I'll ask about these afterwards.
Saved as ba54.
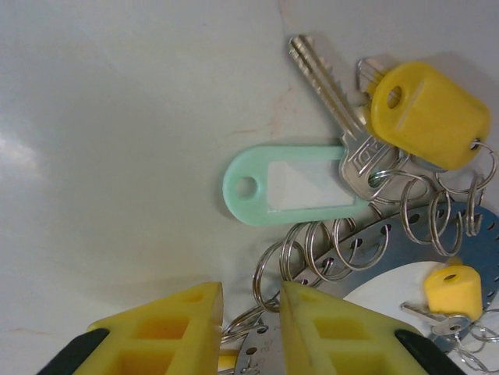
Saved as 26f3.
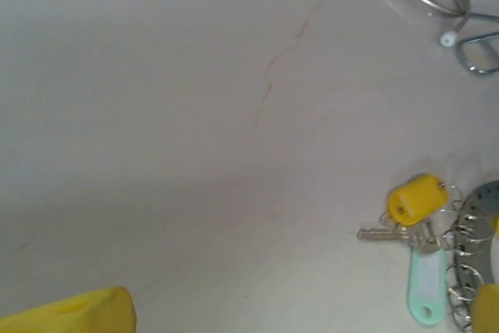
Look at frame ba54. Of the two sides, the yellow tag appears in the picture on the right.
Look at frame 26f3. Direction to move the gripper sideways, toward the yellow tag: right.
